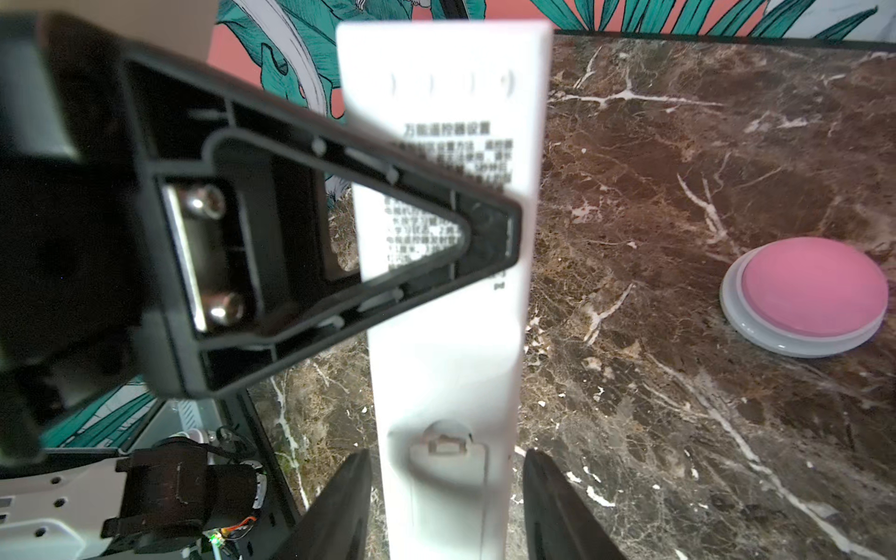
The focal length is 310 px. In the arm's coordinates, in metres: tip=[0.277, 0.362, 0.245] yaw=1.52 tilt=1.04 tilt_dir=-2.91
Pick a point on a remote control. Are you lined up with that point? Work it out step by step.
Remote control: pixel (446, 339)
Spot straight below the gripper: (454, 470)
Offset right in the image ≈ 0.010 m (as if seen from straight overhead; perspective puts the point's pixel left of the landing spot)
Offset up in the image ≈ 0.031 m
Image right, in the arm's axes = (cos(yaw), sin(yaw)) = (cos(1.52), sin(1.52)) = (0.051, 0.999)
Image up, in the arm's axes = (-sin(yaw), cos(yaw)) = (-0.999, 0.051)
Move = offset right * image right + offset up * image up = 0.010 * (0.051, 0.999) + 0.031 * (-0.999, 0.051) = (-0.030, 0.012) m
New position = tip + move = (0.277, 0.362) + (-0.030, 0.012) = (0.247, 0.374) m
Length of the move = sqrt((-0.030)^2 + 0.012^2) = 0.032 m
Lined up (within 0.02 m)? 0.032 >= 0.02, so no
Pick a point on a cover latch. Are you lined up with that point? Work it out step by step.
Cover latch: pixel (446, 444)
Spot straight below the gripper: (454, 470)
Offset right in the image ≈ 0.001 m
Offset up in the image ≈ 0.007 m
Image right, in the arm's axes = (cos(yaw), sin(yaw)) = (cos(1.52), sin(1.52)) = (0.051, 0.999)
Image up, in the arm's axes = (-sin(yaw), cos(yaw)) = (-0.999, 0.051)
Move = offset right * image right + offset up * image up = 0.001 * (0.051, 0.999) + 0.007 * (-0.999, 0.051) = (-0.007, 0.001) m
New position = tip + move = (0.277, 0.362) + (-0.007, 0.001) = (0.270, 0.363) m
Length of the move = sqrt((-0.007)^2 + 0.001^2) = 0.007 m
Lined up (within 0.02 m)? 0.007 < 0.02, so yes
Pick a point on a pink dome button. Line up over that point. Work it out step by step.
Pink dome button: pixel (815, 290)
Spot straight below the gripper: (454, 470)
Offset right in the image ≈ 0.201 m
Offset up in the image ≈ 0.104 m
Image right, in the arm's axes = (cos(yaw), sin(yaw)) = (cos(1.52), sin(1.52)) = (0.051, 0.999)
Image up, in the arm's axes = (-sin(yaw), cos(yaw)) = (-0.999, 0.051)
Move = offset right * image right + offset up * image up = 0.201 * (0.051, 0.999) + 0.104 * (-0.999, 0.051) = (-0.094, 0.206) m
New position = tip + move = (0.277, 0.362) + (-0.094, 0.206) = (0.183, 0.568) m
Length of the move = sqrt((-0.094)^2 + 0.206^2) = 0.226 m
Lined up already (within 0.02 m)? 0.226 >= 0.02, so no
